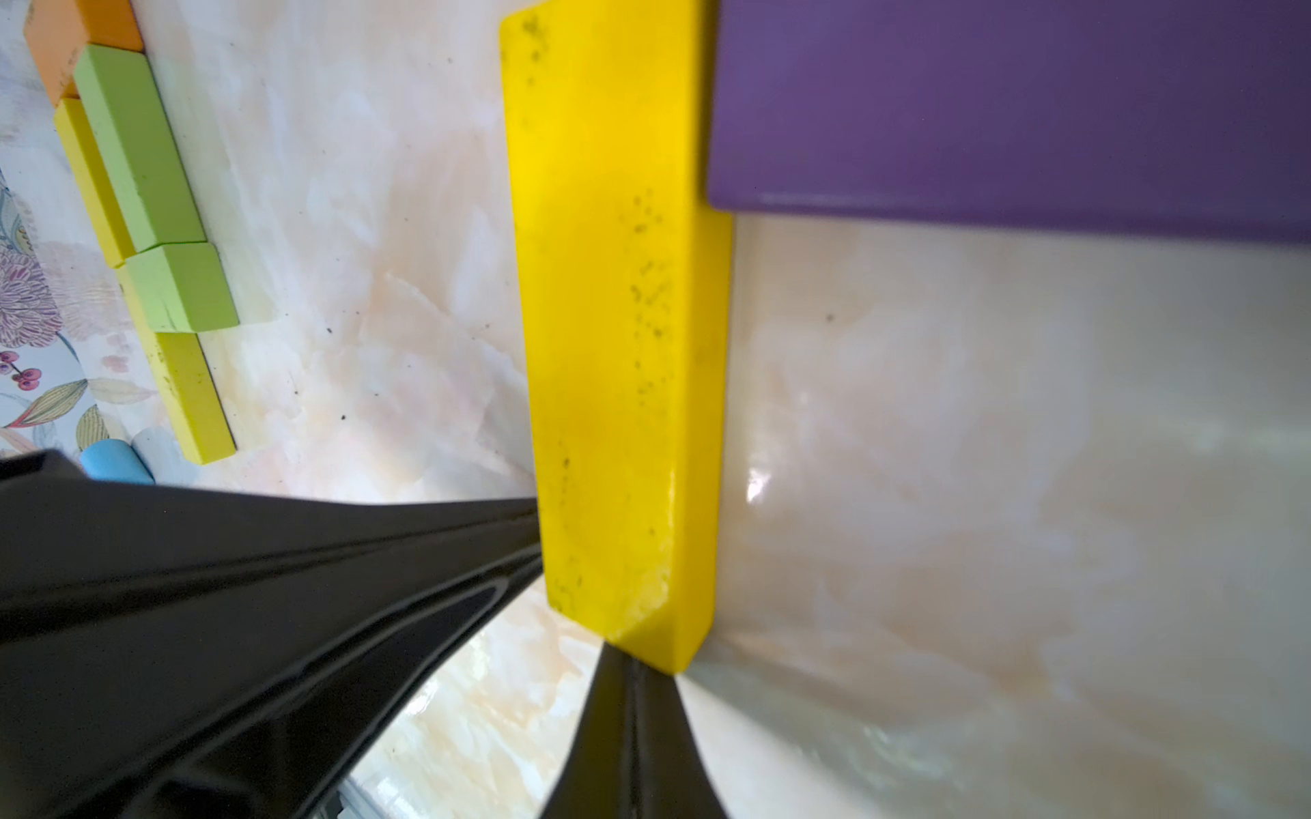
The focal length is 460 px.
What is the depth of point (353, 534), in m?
0.072
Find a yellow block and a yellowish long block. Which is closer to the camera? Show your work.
Yellow block: at (625, 246), depth ~ 5.8 cm
Yellowish long block: at (175, 356), depth ~ 20.8 cm
Comparison: 5.8 < 20.8
Closer to the camera: yellow block
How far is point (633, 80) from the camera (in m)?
0.052
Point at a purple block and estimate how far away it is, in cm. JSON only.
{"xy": [1072, 115], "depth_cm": 3.5}
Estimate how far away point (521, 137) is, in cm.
6.2
